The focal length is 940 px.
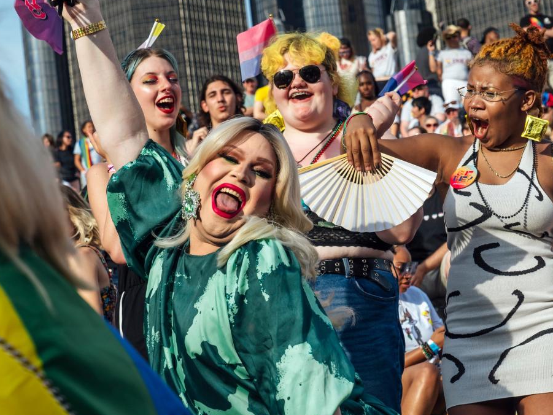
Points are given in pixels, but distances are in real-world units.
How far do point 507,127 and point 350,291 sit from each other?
1.08 m

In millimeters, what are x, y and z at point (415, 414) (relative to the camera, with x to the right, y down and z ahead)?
(787, 1169, 5335)

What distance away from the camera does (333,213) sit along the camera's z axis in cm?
364

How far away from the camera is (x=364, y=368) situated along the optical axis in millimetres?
3531

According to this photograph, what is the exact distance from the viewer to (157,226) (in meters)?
2.86

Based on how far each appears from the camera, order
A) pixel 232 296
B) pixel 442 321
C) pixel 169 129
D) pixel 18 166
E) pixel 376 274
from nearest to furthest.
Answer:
pixel 18 166 → pixel 232 296 → pixel 376 274 → pixel 169 129 → pixel 442 321

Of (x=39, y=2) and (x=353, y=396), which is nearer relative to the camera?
(x=353, y=396)

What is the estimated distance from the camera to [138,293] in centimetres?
418

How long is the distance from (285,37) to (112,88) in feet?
4.72

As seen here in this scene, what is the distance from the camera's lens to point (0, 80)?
4.81 ft

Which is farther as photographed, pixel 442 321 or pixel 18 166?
pixel 442 321

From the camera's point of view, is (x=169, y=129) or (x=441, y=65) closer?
(x=169, y=129)

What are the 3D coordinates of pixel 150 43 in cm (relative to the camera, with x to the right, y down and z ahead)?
(-66, -86, 486)

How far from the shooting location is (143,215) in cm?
288

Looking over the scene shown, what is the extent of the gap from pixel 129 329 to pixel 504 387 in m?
1.62

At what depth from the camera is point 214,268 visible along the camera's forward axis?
2.49 metres

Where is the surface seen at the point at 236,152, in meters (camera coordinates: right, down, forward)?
(-0.12, -0.16, 2.71)

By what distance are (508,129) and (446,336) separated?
3.05 ft

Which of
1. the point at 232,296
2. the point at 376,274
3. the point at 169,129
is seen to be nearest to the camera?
the point at 232,296

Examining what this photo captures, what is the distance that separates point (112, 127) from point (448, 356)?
6.05 feet

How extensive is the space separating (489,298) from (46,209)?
108 inches

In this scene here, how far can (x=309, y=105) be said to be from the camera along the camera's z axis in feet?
13.2

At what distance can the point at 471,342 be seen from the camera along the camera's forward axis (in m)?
3.93
